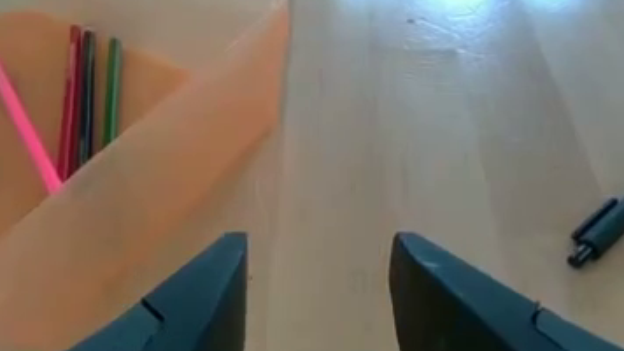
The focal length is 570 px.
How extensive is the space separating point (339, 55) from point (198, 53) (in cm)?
8.1

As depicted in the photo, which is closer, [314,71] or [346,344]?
[346,344]

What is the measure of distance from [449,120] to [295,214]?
96 millimetres

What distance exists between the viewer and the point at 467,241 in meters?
0.240

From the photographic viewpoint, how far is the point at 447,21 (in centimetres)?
35.0

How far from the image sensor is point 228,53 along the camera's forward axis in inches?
8.77

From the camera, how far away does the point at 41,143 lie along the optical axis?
0.946 ft

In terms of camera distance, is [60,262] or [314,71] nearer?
[60,262]

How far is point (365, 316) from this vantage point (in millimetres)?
218

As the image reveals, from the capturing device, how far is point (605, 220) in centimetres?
23.9

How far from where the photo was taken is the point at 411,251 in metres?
0.096

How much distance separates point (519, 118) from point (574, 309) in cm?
10.6

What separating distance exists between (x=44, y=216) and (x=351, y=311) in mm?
116

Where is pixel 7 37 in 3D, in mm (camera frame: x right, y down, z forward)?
(-201, -91, 359)

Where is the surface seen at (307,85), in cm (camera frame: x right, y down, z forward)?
(-0.3, -5.0, 31.3)

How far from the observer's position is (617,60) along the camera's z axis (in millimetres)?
317

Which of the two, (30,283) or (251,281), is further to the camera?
(251,281)

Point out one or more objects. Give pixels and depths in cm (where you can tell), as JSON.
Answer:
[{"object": "pink stick", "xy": [21, 121], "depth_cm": 29.6}, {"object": "orange bin", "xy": [230, 37]}]
